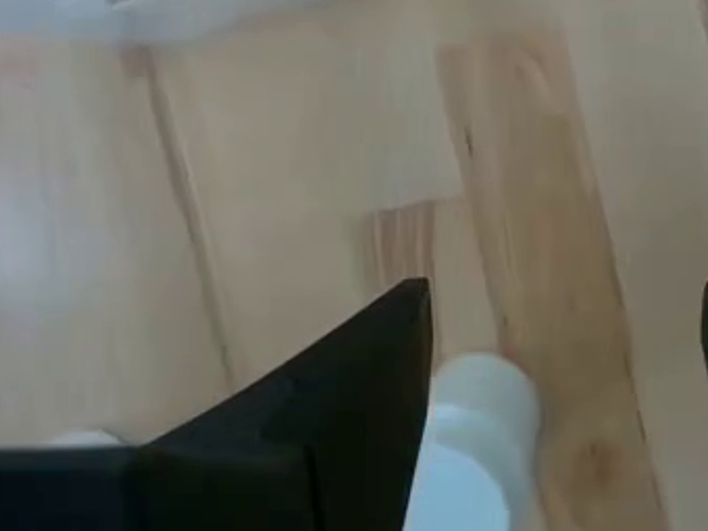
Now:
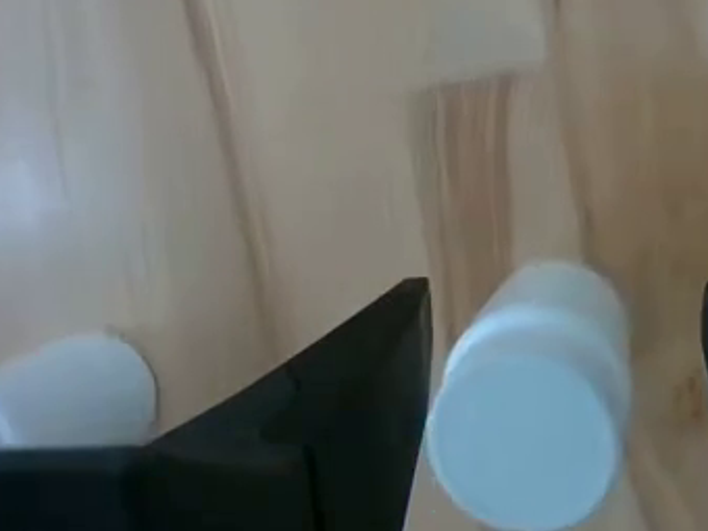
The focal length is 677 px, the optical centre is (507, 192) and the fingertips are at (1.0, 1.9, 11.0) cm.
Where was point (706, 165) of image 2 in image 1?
[595, 272]
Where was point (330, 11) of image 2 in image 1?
[284, 154]
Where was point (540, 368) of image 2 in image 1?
[452, 457]
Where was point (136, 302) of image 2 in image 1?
[121, 398]
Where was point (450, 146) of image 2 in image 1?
[388, 261]
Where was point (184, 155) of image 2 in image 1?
[164, 274]
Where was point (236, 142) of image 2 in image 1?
[209, 263]
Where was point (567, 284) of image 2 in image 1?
[488, 373]
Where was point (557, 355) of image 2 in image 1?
[464, 445]
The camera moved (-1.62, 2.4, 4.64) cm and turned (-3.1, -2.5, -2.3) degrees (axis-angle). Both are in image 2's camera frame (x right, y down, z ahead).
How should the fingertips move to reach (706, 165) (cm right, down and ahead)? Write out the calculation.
In image 1: (595, 272)
Lens distortion: small
Corrected for the turn = (595, 272) rotated by (3.1, 2.5, 2.3) degrees = (622, 240)
Parallax in x = 622 - 706 = -84 px
Pixels from centre = 622 - 507 = 115 px
Depth = (focal length · move right - pixels from centre · move ahead) / parallax = (677 · (-1.62) - 115 · 4.64) / (-84) = (-1096.74 - 533.6) / (-84) = -1630.34 / (-84) = 19.4 cm
Right of the camera = (x - centre x) · depth / focal length = (706 - 507) · 19.4 / 677 = 5.7 cm
Down from the camera = (y - centre y) · depth / focal length = (165 - 192) · 19.4 / 677 = -0.8 cm
From the fingertips = (right, down, depth) - fingertips = (5.7, -0.8, 19.4) - (1.0, 1.9, 11.0) = (4.7, -2.7, 8.4) cm
Between the fingers? no
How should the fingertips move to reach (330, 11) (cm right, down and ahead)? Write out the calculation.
In image 1: (284, 154)
Lens distortion: small
Corrected for the turn = (284, 154) rotated by (3.1, 2.5, 2.3) degrees = (318, 110)
Parallax in y = 110 - 11 = 99 px
Pixels from centre = 110 - 192 = -82 px
Depth = (focal length · move down - pixels from centre · move ahead) / parallax = (677 · 2.4 - (-82) · 4.64) / 99 = (1624.8 - (-380.48)) / 99 = 2005.28 / 99 = 20.3 cm
Right of the camera = (x - centre x) · depth / focal length = (330 - 507) · 20.3 / 677 = -5.3 cm
Down from the camera = (y - centre y) · depth / focal length = (11 - 192) · 20.3 / 677 = -5.4 cm
From the fingertips = (right, down, depth) - fingertips = (-5.3, -5.4, 20.3) - (1.0, 1.9, 11.0) = (-6.3, -7.3, 9.3) cm
Between the fingers? no
